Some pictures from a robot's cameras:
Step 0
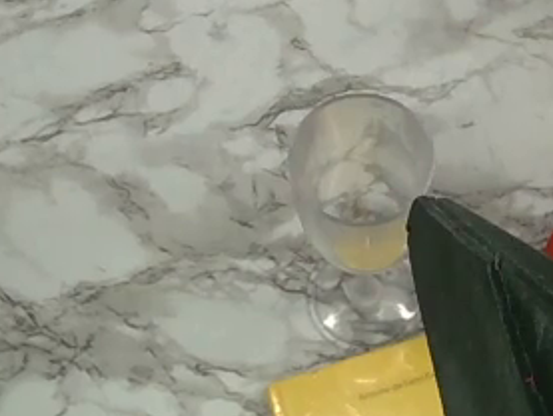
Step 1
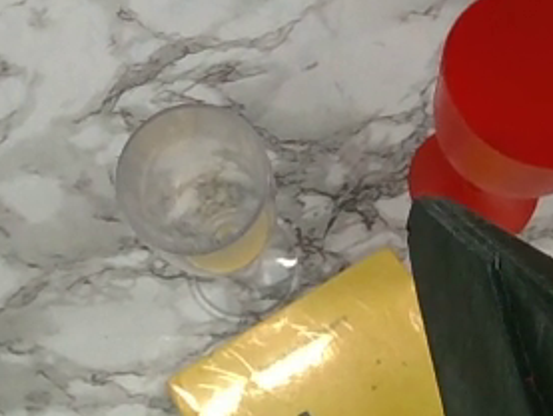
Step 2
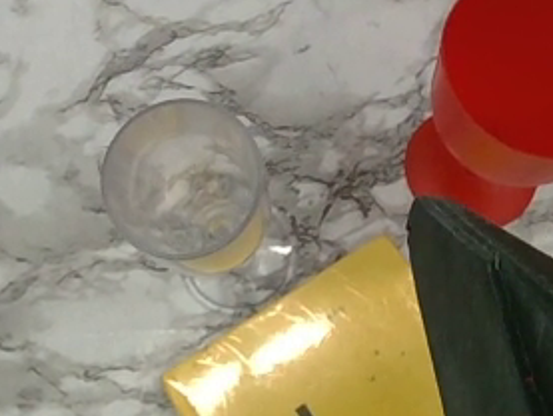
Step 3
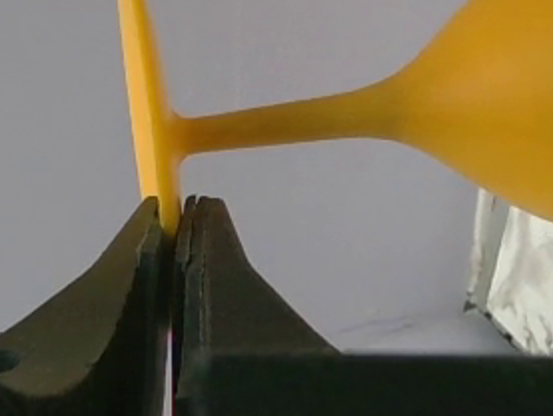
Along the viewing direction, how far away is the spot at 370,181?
It's about 672 mm away.
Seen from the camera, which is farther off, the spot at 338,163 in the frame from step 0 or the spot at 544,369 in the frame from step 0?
It's the spot at 338,163 in the frame from step 0.
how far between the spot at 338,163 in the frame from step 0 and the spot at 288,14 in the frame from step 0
Close to 290 mm.
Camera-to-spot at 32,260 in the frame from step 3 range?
562 mm or so.
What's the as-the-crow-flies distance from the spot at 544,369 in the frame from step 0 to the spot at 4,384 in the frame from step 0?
Close to 451 mm.
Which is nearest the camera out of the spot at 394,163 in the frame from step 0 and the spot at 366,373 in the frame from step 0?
The spot at 394,163 in the frame from step 0, by the look of it.
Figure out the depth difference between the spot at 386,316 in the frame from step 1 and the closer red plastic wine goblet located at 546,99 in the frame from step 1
My estimate is 132 mm.
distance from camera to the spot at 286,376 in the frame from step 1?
Depth: 443 mm.
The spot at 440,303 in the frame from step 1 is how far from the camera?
Looks like 137 mm.
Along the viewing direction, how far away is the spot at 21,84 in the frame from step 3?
Looks like 481 mm.
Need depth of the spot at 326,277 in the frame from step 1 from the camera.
Roughly 467 mm from the viewpoint.
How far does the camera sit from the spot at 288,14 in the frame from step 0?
Estimated at 563 mm.
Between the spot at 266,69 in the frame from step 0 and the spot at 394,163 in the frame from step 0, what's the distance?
roughly 269 mm
